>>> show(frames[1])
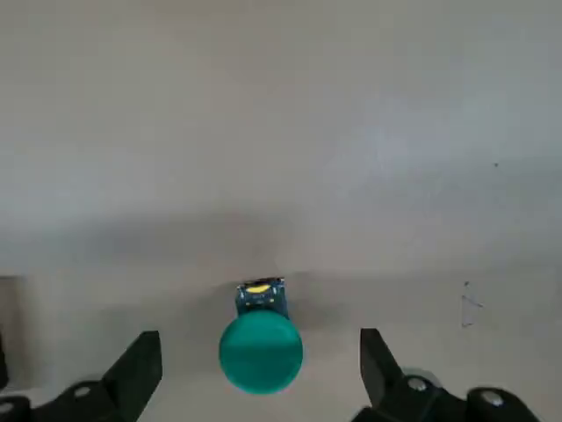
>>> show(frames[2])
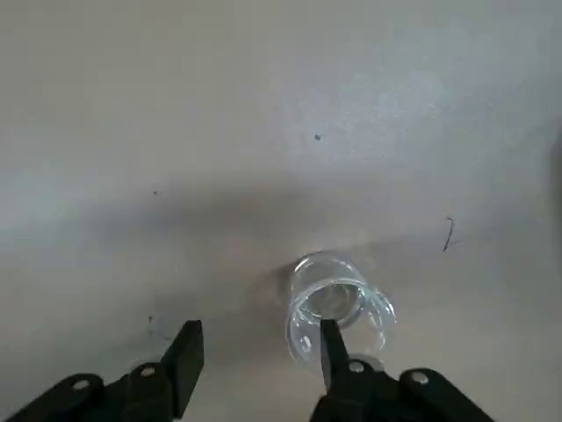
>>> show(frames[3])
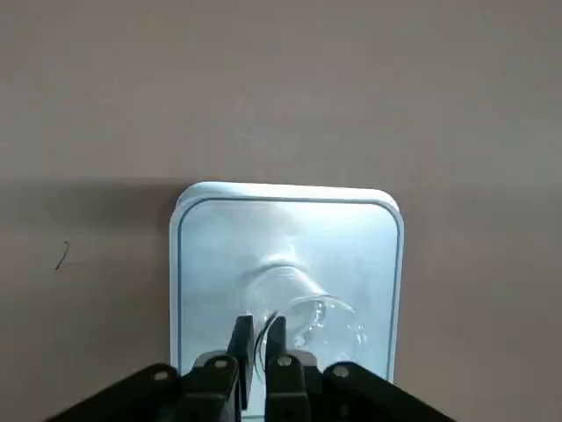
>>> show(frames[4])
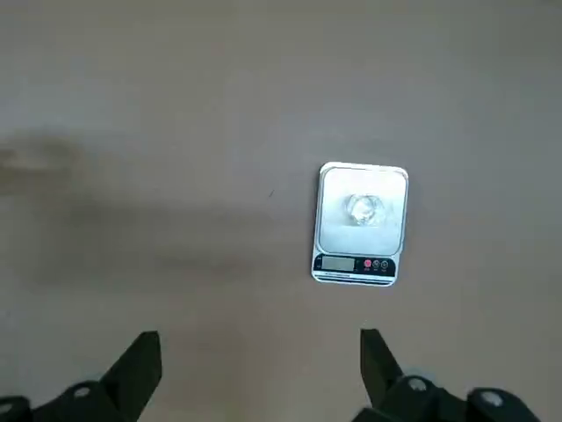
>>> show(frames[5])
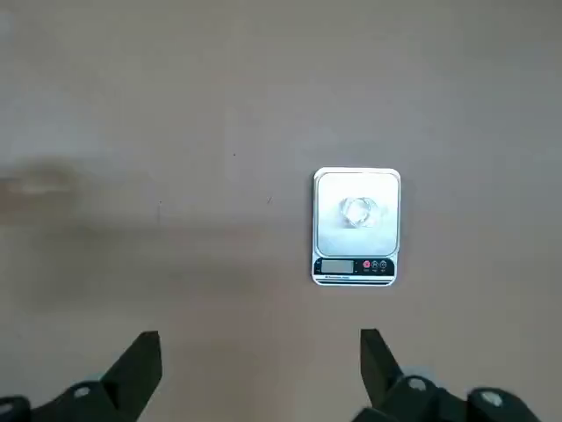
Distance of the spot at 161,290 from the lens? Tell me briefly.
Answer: Approximately 61.1 cm.
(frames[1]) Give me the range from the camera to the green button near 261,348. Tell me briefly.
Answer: Maybe 15.7 cm.
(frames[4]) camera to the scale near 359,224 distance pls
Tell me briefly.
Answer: Maybe 55.4 cm.
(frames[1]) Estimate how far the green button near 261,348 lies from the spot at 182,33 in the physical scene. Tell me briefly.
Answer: Looks like 19.7 cm.
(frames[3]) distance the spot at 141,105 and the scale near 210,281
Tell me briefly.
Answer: About 12.0 cm.
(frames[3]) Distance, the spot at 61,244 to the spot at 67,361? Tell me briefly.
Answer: Roughly 8.1 cm.
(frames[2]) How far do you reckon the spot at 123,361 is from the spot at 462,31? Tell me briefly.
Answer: Somewhere around 28.6 cm.
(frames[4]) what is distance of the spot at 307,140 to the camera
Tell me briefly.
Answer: 57.5 cm.
